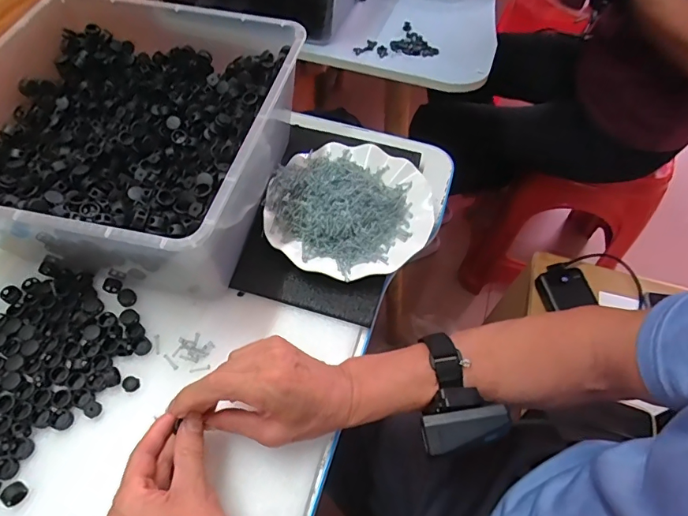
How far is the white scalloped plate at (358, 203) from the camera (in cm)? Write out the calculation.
Opposite edges: (263, 211), (434, 211)
Real size: about 19.4 cm
Size in the image = 434 - 263 = 171 px
Focal length: about 450 px
Depth = focal length * real size / size in the image = 450 * 19.4 / 171 = 51.1 cm
